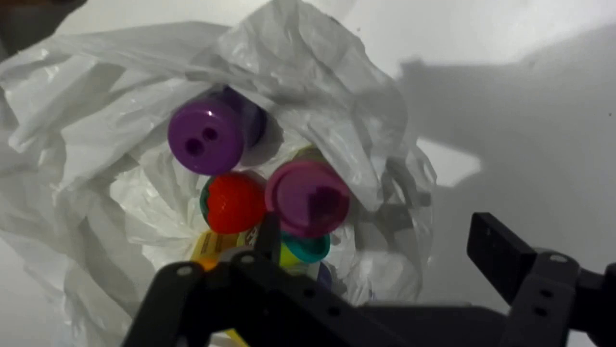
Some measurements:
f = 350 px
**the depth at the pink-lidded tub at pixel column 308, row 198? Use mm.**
216

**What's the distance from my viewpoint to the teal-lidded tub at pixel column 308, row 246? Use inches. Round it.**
9

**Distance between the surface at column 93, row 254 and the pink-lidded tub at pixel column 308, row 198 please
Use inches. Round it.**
8

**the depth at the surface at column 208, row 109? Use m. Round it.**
0.19

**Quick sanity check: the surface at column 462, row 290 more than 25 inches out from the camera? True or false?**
False.

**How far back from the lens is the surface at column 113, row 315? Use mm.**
272

